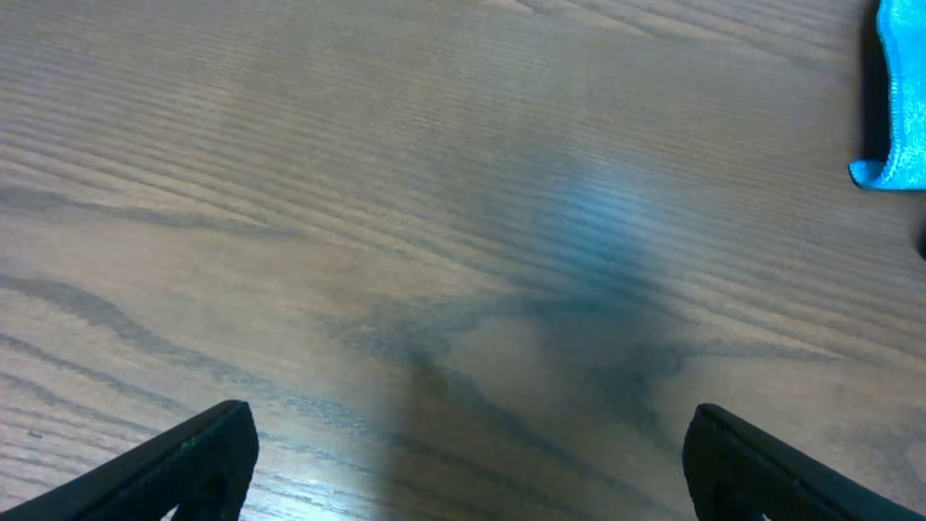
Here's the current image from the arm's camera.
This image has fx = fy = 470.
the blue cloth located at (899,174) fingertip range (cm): 26.8
